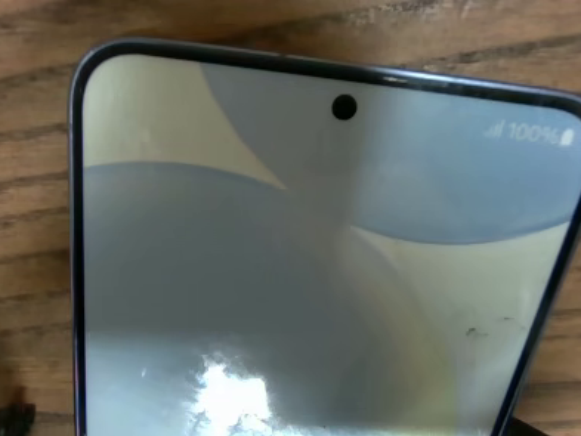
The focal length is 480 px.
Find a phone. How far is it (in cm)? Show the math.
Pixel: (330, 207)
Opposite edges: (73, 285), (558, 285)
Size in pixels = 558 - 73 = 485 px
True size ≈ 8.1 cm
Distance from the camera = focal length · true size / size in pixels = 480 · 8.1 / 485 = 8.0 cm
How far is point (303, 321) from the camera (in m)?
0.08
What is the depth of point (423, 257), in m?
0.08
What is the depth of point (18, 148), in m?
0.08
